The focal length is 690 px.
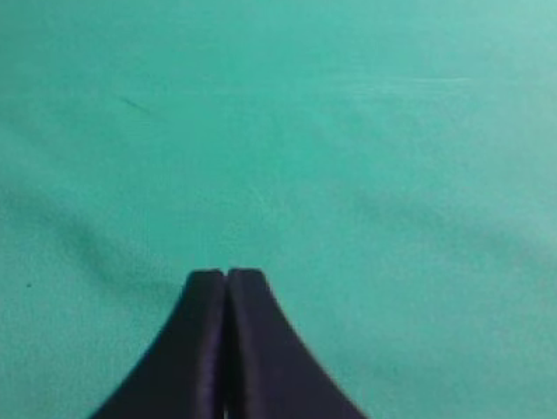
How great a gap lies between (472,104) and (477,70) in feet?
0.101

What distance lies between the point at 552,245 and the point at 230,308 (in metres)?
0.239

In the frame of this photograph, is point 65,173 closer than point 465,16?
Yes

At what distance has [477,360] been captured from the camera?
0.887 feet

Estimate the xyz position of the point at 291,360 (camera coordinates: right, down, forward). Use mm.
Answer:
(2, 19, 90)

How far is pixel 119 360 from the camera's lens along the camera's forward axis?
9.84 inches

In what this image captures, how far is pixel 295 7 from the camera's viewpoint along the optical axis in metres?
0.414

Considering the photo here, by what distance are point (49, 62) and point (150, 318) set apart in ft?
0.563

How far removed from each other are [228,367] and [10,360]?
0.569ft

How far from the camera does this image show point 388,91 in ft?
1.201

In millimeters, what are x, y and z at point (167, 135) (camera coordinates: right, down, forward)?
(-54, -36, 329)

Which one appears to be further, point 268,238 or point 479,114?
point 479,114

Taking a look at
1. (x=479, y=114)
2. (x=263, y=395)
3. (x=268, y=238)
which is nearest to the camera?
(x=263, y=395)

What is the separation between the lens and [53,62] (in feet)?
1.177

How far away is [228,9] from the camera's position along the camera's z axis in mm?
408

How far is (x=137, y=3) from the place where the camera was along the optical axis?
0.404m

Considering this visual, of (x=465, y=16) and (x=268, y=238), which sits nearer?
(x=268, y=238)

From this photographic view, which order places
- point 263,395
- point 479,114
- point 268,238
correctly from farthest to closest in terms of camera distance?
point 479,114 → point 268,238 → point 263,395

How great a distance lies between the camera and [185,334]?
95 mm

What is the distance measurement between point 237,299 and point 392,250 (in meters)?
0.199

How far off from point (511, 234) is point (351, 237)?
69mm

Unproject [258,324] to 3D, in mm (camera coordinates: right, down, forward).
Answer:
(-3, 16, 99)

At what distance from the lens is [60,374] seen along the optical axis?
0.245 m
